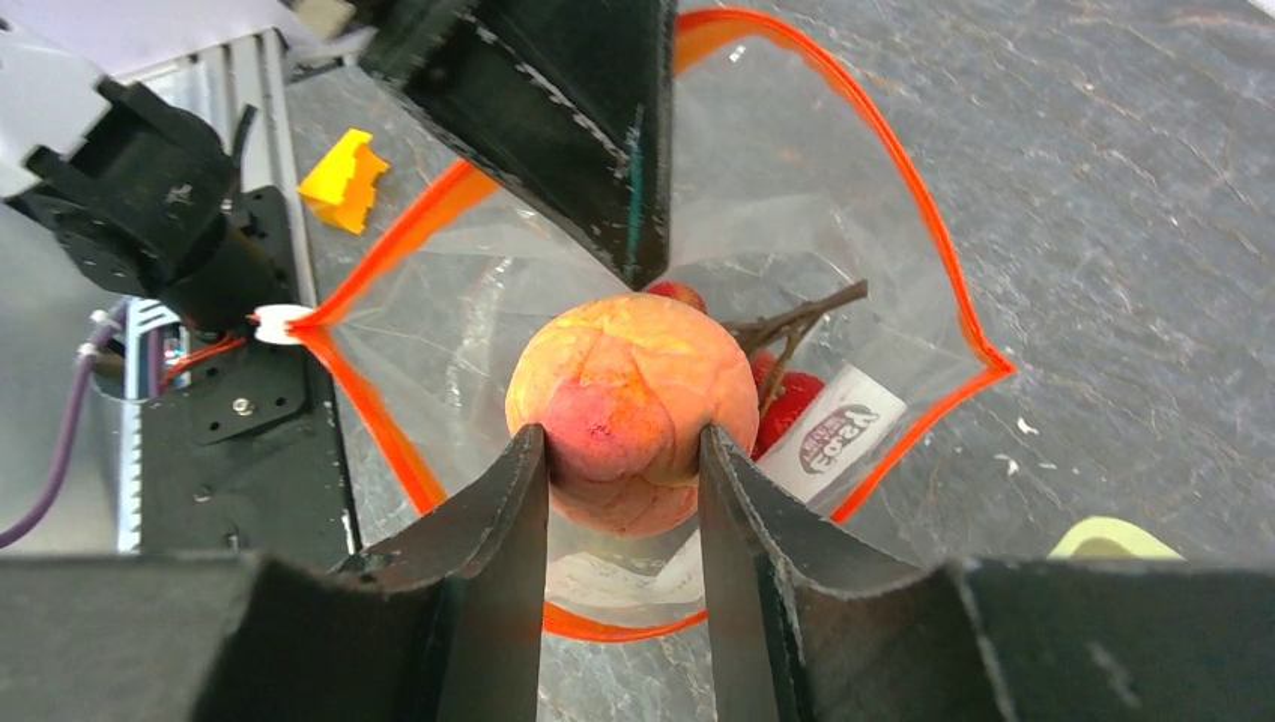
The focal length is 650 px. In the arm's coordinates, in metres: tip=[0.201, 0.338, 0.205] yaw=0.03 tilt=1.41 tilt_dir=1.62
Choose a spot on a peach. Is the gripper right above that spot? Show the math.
Peach: pixel (630, 375)
Where the gripper would land: (627, 436)
Gap right in the picture ≈ 0.002 m
Gap up in the picture ≈ 0.008 m
Picture right, in the arm's axes = (cos(yaw), sin(yaw)) = (cos(0.03), sin(0.03)) = (1.000, 0.030)
Picture up, in the arm's axes = (-sin(yaw), cos(yaw)) = (-0.030, 1.000)
Move = gap right × picture right + gap up × picture up = 0.002 × (1.000, 0.030) + 0.008 × (-0.030, 1.000) = (0.002, 0.008) m
Goal = tip + move = (0.201, 0.338) + (0.002, 0.008) = (0.203, 0.346) m
Distance to move = √(0.002² + 0.008²) = 0.008 m
Lined up (within 0.02 m)? 0.008 < 0.02, so yes
